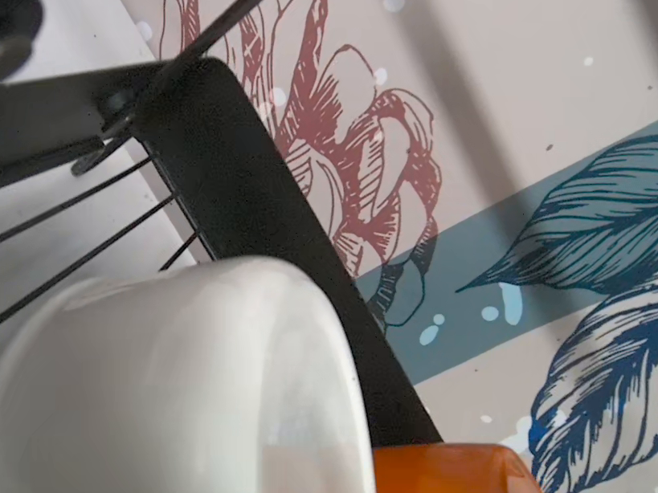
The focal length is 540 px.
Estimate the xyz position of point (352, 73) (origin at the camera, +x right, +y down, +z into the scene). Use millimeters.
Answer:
(10, -97, 348)

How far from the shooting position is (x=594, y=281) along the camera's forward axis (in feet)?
1.208

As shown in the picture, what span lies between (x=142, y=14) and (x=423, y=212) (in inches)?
8.60

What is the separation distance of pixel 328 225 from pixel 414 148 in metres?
0.071

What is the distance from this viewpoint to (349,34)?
0.342 m

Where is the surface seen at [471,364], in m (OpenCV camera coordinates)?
(0.094, 0.078, 0.396)

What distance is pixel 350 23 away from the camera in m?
0.340

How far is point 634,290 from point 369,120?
0.613ft

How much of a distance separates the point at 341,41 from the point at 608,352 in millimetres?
250

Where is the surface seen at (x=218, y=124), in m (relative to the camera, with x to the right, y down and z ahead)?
(-0.043, -0.042, 0.201)

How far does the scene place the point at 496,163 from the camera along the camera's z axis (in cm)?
35.4

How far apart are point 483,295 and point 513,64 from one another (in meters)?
0.134

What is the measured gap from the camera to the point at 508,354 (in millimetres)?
391

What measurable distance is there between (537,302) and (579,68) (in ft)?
0.432

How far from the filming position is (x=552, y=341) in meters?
0.384

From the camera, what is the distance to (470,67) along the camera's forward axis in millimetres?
339

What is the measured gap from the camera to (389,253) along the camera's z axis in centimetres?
38.0

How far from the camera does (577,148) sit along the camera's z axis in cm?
34.5
